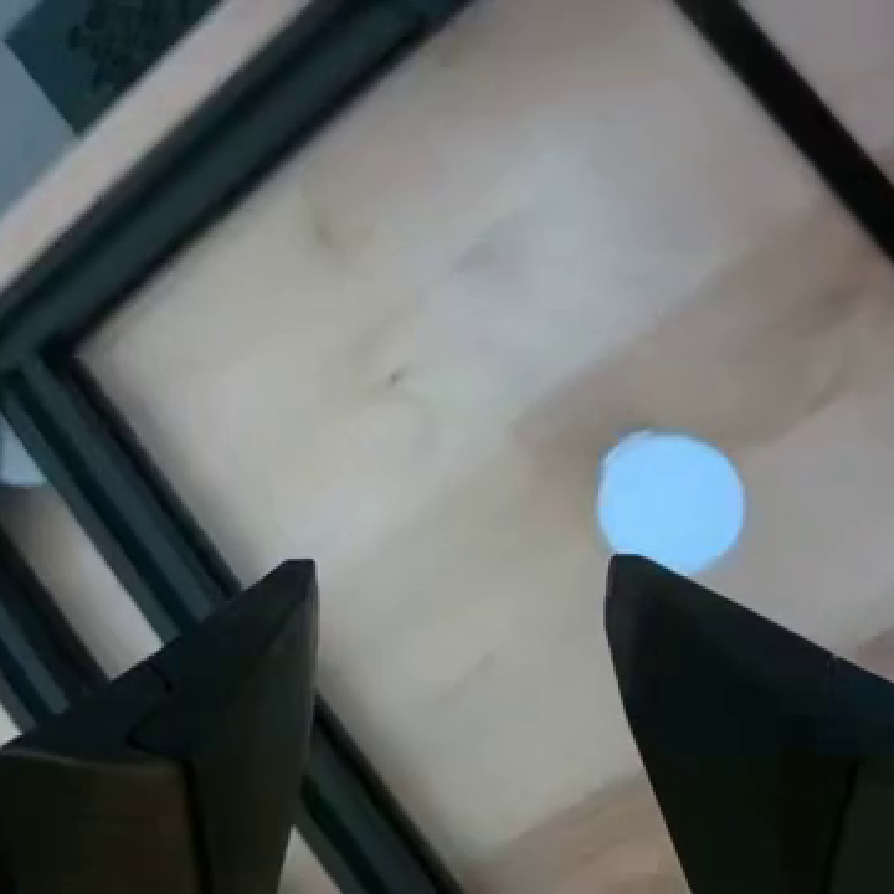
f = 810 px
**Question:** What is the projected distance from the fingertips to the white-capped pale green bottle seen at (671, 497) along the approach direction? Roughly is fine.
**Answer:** 4 centimetres.

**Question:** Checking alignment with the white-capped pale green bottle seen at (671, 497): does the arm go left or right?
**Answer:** Right.

